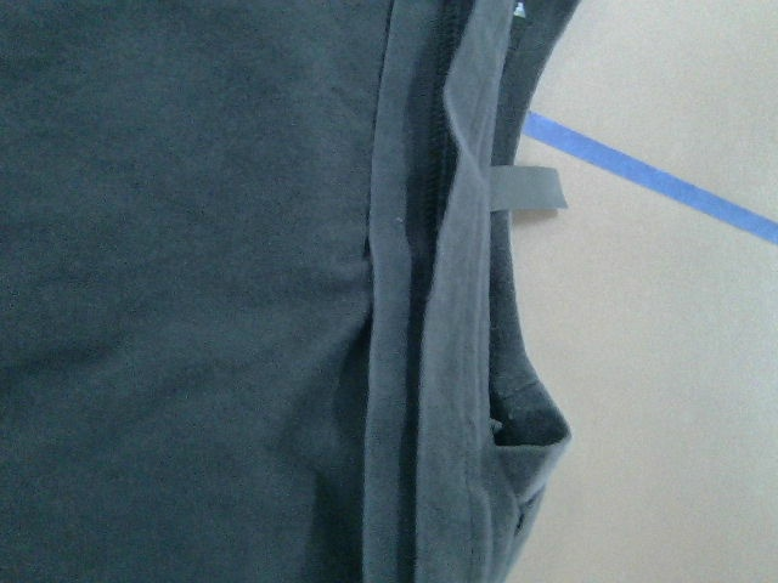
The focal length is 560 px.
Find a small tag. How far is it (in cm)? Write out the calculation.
Pixel: (529, 190)
Edges: (528, 167), (528, 210)
Size in the image = 210 - 167 = 43 px
Real size ≈ 1.6 cm
Distance from the camera = focal length · real size / size in the image = 560 · 1.6 / 43 = 20.8 cm
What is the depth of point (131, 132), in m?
0.16
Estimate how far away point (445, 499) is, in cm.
16.8
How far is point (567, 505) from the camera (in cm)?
20.2
